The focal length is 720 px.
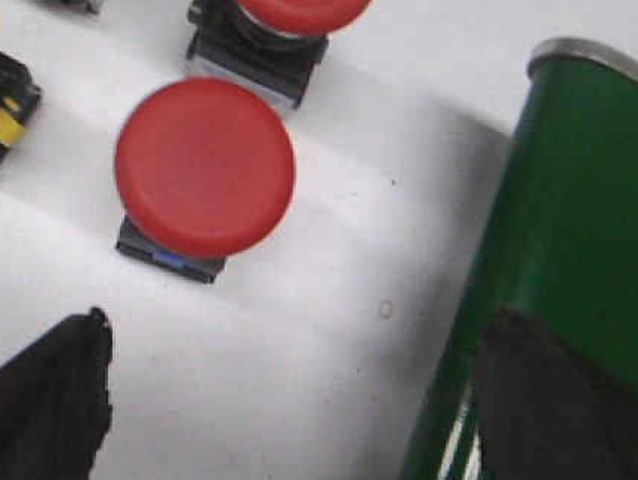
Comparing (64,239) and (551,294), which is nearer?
(551,294)

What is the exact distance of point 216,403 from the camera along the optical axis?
8.60 inches

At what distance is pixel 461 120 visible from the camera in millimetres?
250

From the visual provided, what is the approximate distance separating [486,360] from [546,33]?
179mm

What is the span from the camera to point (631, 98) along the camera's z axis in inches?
7.25

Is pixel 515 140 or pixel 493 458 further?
pixel 515 140

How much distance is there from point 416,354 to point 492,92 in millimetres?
95

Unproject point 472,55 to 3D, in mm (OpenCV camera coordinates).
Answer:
(54, -65, 254)

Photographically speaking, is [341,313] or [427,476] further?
[341,313]

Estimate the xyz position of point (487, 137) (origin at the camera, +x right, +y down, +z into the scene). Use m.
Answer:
(0.058, -0.036, 0.252)

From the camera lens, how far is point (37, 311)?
208 mm

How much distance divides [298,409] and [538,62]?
4.80 inches

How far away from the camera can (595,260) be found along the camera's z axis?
177 millimetres

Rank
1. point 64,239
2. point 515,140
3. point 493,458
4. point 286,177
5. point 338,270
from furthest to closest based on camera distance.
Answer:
1. point 338,270
2. point 64,239
3. point 515,140
4. point 286,177
5. point 493,458

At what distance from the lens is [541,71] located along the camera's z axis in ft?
0.63

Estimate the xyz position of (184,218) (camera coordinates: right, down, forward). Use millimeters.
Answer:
(-28, -4, 148)

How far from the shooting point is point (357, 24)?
244 mm

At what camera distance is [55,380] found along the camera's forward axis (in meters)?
0.10

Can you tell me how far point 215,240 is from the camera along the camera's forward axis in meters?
0.15

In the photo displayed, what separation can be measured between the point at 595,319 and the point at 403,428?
0.262 feet

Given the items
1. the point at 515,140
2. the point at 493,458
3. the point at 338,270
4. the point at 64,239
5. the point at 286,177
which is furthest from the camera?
the point at 338,270

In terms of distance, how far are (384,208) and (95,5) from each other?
0.11 metres
